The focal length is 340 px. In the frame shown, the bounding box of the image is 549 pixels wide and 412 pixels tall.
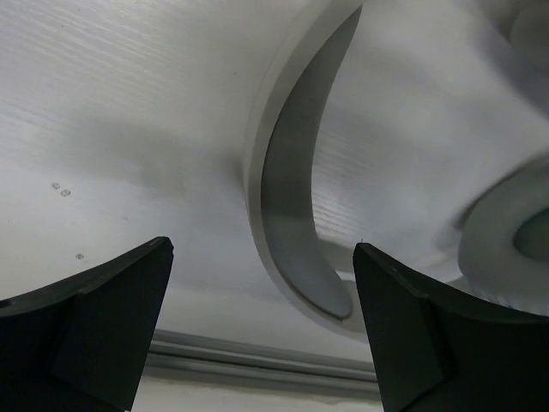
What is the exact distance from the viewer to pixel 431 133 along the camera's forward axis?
18.3 cm

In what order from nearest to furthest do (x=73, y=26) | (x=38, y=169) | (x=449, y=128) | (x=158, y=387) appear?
(x=73, y=26)
(x=38, y=169)
(x=449, y=128)
(x=158, y=387)

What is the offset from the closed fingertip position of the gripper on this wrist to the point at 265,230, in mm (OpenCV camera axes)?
(2, -7, 7)

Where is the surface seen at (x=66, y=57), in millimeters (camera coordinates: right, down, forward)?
(-86, -63, 138)

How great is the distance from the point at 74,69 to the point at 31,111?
2.8 centimetres

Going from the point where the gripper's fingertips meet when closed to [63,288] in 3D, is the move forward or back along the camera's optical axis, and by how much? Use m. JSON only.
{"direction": "back", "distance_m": 0.062}

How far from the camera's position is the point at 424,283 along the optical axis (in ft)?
0.302

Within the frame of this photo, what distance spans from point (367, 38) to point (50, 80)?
140 mm

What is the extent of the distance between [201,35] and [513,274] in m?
0.197

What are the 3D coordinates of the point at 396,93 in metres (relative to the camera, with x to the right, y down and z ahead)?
(0.062, -0.058, 0.169)

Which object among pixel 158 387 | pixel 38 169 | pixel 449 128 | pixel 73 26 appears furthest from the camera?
pixel 158 387

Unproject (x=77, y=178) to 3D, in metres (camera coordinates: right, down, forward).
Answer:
(-0.096, -0.015, 0.163)

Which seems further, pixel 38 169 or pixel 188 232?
pixel 188 232

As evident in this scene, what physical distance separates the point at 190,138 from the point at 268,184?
0.154 feet

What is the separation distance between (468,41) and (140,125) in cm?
16.3

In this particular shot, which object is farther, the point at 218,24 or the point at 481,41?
the point at 481,41

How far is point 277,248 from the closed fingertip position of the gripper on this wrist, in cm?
1.6

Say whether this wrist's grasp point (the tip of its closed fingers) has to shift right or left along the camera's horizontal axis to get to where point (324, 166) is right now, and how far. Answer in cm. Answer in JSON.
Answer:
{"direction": "right", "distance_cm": 3.3}

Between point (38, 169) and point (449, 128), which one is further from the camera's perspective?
point (449, 128)

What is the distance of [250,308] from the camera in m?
0.225

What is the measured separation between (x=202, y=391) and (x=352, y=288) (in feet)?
0.467

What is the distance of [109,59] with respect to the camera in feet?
0.462

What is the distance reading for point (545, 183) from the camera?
18.7 cm

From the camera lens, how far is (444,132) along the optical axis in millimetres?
184

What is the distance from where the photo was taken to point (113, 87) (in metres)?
0.146

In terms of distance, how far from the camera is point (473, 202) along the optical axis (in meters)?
0.212

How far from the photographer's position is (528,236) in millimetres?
188
